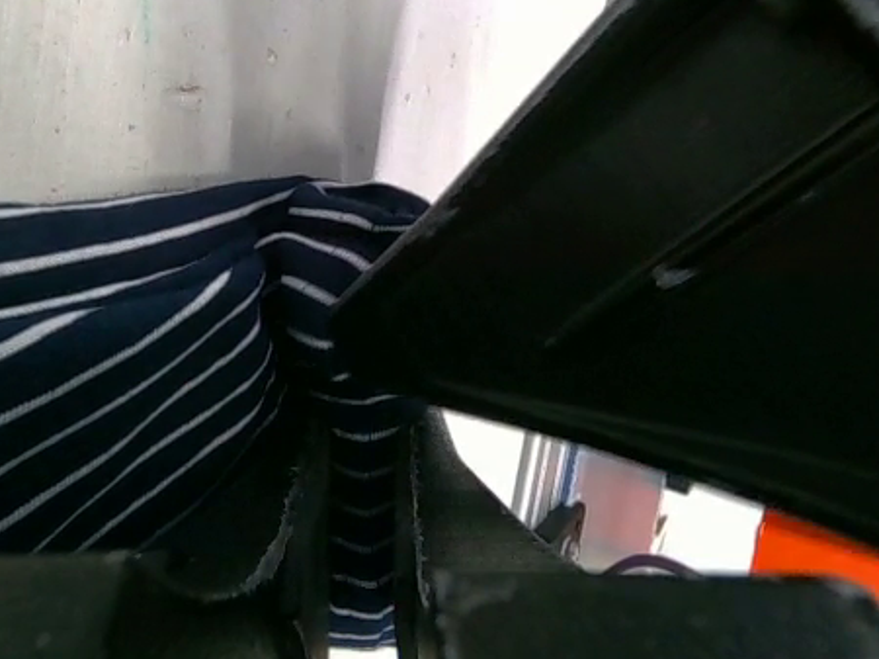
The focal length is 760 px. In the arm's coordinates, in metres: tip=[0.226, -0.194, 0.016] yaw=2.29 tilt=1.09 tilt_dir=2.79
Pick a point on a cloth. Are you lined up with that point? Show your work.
Cloth: at (12, 378)
Going straight down, the gripper lands at: (310, 381)
Error right in the picture ≈ -0.064 m
Error up in the picture ≈ 0.035 m
Picture right, in the arm's axes = (cos(yaw), sin(yaw)) = (cos(2.29), sin(2.29)) = (-0.659, 0.752)
Picture up, in the arm's axes = (-sin(yaw), cos(yaw)) = (-0.752, -0.659)
Move = error right * picture right + error up * picture up = -0.064 * (-0.659, 0.752) + 0.035 * (-0.752, -0.659) = (0.016, -0.071) m
Goal = tip + move = (0.226, -0.194) + (0.016, -0.071) = (0.242, -0.265) m
Distance to move = sqrt(0.016^2 + (-0.071)^2) = 0.073 m
Lined up (within 0.02 m)? 0.073 >= 0.02, so no
